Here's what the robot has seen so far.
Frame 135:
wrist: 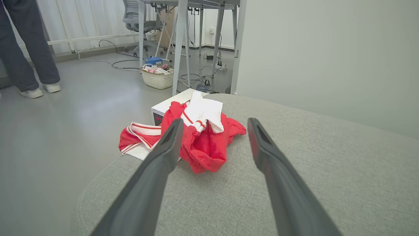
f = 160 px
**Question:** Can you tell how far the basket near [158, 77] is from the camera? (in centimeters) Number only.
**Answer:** 134.6

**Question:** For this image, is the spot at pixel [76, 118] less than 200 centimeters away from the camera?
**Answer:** Yes.

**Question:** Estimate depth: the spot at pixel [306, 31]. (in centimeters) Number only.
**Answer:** 55.9

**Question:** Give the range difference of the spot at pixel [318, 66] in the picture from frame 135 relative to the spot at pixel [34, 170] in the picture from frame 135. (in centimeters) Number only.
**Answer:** -9.0

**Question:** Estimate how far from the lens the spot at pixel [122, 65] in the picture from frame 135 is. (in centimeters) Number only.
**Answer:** 201.5

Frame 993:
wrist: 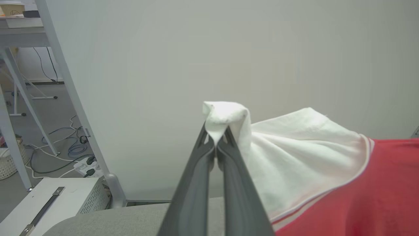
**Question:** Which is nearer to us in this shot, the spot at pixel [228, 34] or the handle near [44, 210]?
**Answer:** spot at pixel [228, 34]

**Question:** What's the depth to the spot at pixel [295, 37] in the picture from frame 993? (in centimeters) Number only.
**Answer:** 38.0

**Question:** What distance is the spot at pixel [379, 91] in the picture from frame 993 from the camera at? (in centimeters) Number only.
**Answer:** 44.7

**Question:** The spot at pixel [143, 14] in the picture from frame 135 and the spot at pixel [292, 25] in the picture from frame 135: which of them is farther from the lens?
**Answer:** spot at pixel [143, 14] in the picture from frame 135

